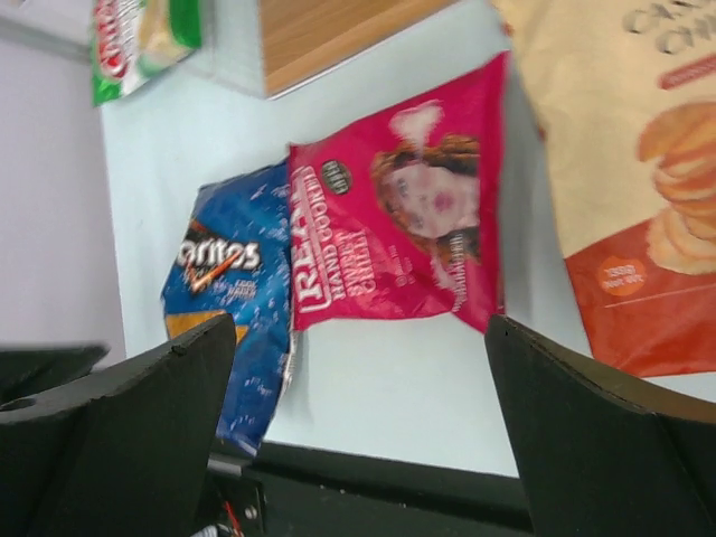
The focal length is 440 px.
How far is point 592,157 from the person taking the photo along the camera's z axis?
0.882ft

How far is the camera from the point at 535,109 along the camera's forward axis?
0.908 ft

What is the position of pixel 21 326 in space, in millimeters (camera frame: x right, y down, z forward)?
(-556, 89, 704)

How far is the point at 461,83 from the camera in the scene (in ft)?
0.974

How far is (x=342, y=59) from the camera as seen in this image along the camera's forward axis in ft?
1.422

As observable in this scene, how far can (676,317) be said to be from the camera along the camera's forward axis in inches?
10.22

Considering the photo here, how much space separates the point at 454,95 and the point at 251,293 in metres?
0.306

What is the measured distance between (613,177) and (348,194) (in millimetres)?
205

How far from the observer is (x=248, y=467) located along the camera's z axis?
1.853 ft

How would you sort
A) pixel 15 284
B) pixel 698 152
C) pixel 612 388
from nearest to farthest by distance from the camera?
pixel 612 388 < pixel 698 152 < pixel 15 284

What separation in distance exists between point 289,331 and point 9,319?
1.751 feet

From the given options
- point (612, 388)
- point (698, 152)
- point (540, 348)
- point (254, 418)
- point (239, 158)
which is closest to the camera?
point (612, 388)

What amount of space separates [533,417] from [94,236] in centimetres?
89.0

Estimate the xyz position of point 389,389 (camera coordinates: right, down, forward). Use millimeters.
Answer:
(26, 116, 427)

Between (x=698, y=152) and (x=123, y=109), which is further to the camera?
(x=123, y=109)

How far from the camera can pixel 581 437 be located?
0.087m

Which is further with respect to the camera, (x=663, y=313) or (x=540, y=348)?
(x=663, y=313)

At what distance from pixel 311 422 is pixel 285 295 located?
14.9 centimetres

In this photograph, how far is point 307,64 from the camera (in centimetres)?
45.7

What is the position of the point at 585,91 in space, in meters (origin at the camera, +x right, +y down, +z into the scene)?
(0.135, -0.110, 0.263)

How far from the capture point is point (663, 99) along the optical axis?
0.803ft

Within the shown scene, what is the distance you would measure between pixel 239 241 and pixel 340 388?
19.7 centimetres

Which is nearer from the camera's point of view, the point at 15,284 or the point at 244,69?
the point at 244,69
